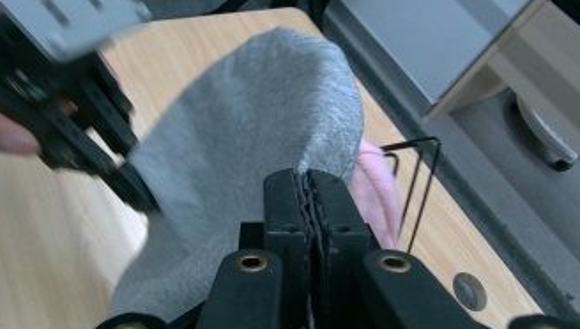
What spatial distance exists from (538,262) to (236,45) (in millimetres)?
1346

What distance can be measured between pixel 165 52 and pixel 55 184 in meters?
0.253

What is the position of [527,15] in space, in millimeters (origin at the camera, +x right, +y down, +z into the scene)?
(756, -476, 1280)

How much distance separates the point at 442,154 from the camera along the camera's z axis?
5.081 feet

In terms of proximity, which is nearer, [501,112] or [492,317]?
[492,317]

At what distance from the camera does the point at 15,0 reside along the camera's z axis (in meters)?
0.172

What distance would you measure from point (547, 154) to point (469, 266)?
156.1cm

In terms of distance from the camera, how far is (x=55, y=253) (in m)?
0.354

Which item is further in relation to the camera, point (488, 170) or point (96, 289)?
point (488, 170)

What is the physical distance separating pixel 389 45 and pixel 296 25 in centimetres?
109.9

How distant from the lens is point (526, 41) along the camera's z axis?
1310 millimetres

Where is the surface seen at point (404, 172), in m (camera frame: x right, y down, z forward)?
(0.166, 0.012, 0.574)

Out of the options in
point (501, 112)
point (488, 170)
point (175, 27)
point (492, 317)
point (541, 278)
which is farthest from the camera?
point (501, 112)

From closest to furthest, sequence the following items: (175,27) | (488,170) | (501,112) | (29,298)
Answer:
(29,298)
(175,27)
(488,170)
(501,112)

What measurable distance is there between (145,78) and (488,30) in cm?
126.1

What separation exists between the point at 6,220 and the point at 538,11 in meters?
1.491

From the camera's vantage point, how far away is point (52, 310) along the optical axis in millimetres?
326

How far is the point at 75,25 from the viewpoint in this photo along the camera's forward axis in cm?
19.0

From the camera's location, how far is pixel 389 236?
0.275m

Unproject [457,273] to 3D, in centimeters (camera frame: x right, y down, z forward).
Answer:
(21.5, 14.1, 50.2)

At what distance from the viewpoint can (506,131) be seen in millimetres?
1774

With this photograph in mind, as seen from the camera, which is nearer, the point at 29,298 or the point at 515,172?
the point at 29,298

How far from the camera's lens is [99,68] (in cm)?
24.1
